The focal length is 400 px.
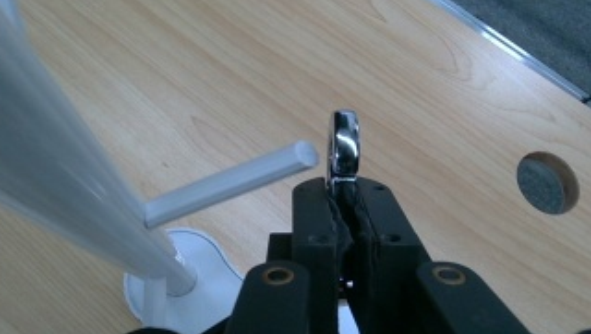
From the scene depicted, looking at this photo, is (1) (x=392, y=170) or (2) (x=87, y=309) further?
(1) (x=392, y=170)

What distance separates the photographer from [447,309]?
0.061m

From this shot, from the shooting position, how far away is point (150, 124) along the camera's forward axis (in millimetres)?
272

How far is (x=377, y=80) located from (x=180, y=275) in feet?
0.675

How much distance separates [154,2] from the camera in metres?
0.308

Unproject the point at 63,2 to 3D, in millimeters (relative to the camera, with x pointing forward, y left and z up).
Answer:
(299, 168, 119)

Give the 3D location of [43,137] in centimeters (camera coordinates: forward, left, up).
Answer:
(6.0, 3.7, 0.4)

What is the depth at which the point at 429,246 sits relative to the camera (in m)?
0.262

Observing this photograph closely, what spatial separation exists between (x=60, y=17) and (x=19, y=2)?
3.0 cm

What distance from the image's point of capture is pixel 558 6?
120.9 cm

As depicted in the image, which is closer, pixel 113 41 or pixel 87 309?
pixel 87 309

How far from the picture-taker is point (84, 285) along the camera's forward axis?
230 millimetres

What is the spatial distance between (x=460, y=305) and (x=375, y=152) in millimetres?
227

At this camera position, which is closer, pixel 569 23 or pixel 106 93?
pixel 106 93

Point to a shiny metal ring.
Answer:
(342, 146)

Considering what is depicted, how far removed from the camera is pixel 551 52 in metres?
1.145

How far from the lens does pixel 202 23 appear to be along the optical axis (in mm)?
307

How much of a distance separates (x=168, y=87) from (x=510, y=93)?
261 millimetres
